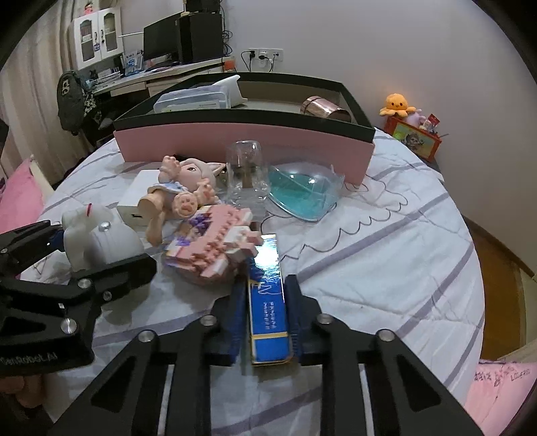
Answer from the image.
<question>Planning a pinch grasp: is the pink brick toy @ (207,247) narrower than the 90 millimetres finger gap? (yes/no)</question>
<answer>Yes.</answer>
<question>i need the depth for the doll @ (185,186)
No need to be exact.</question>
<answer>It's 134 millimetres away.</answer>
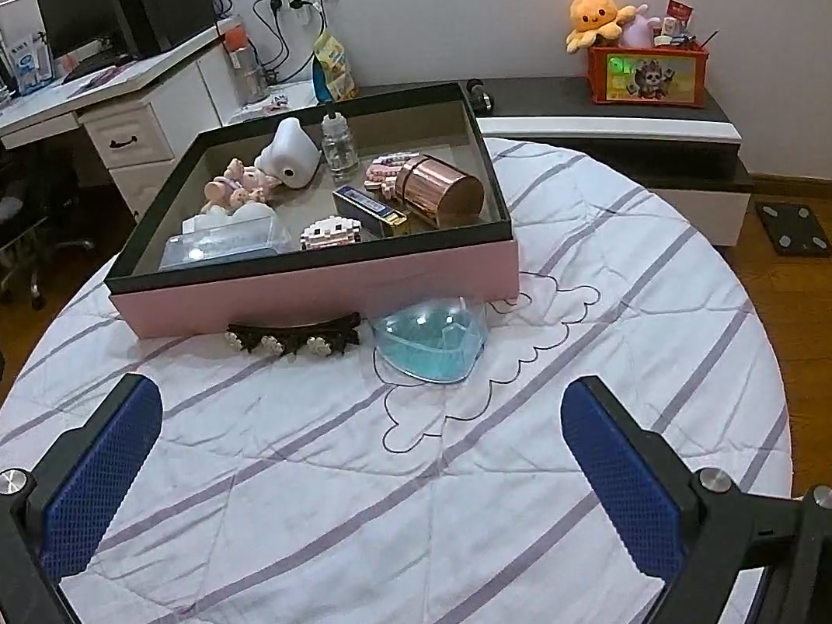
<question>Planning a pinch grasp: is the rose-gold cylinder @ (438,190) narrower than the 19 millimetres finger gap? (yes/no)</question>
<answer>No.</answer>
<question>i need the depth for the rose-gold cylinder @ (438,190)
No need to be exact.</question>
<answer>It's 324 millimetres away.</answer>
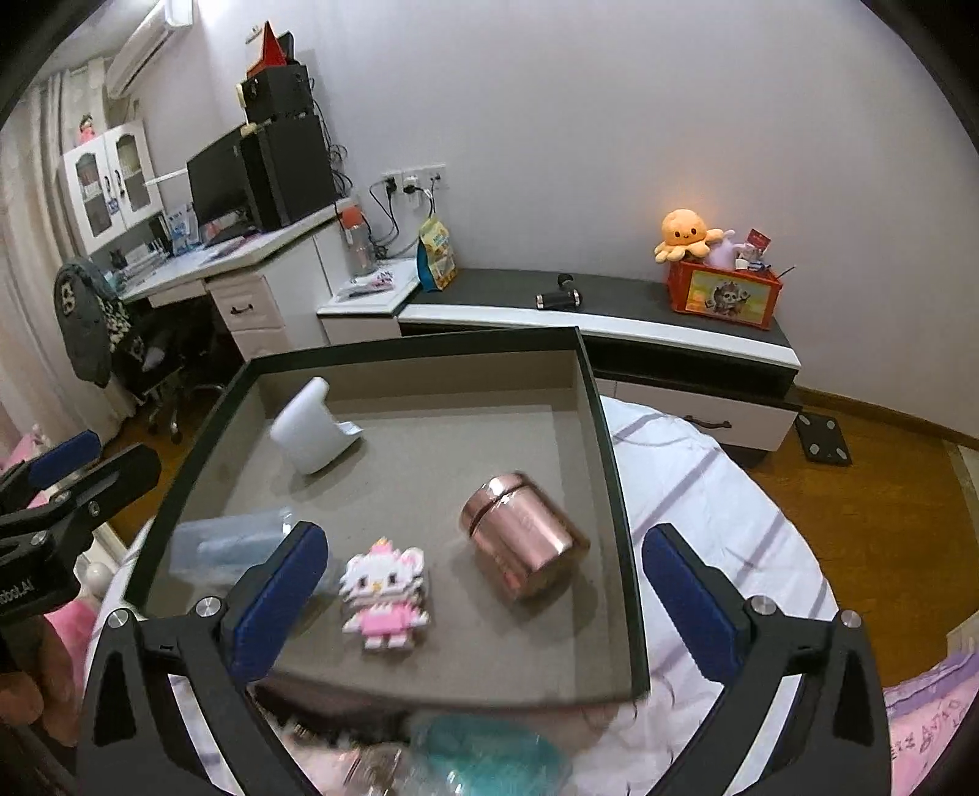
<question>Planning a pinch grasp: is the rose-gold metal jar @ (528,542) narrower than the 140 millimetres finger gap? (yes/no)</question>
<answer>Yes.</answer>
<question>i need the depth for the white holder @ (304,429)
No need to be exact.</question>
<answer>It's 235 millimetres away.</answer>
